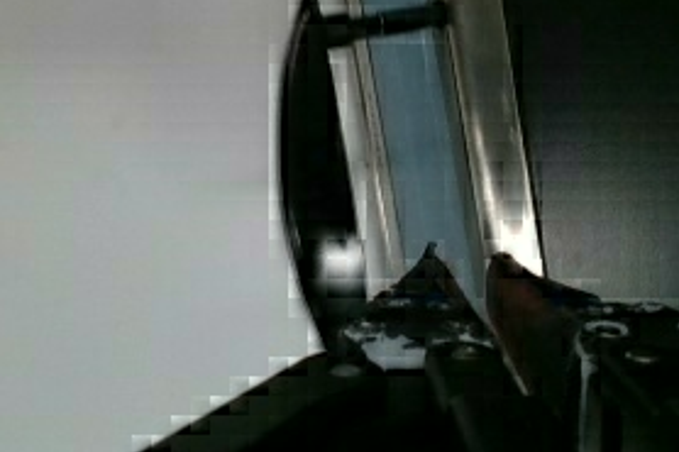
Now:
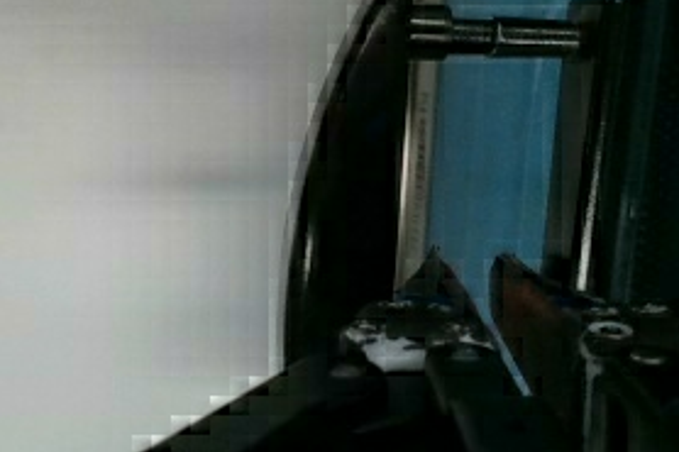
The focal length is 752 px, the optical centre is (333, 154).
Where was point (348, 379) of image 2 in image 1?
on the gripper
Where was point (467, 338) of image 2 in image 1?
on the gripper
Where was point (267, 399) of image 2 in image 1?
on the gripper
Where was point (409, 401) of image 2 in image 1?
on the gripper
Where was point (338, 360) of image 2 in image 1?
on the gripper
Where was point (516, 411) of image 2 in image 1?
on the gripper
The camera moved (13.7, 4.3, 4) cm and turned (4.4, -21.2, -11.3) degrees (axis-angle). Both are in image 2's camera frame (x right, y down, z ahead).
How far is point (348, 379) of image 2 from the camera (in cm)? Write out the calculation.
In image 1: it moves with the camera, so can't triangulate
Depth by eye ≈ 10.5 cm
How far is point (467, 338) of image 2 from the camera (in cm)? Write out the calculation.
In image 1: it moves with the camera, so can't triangulate
Depth by eye ≈ 12.1 cm
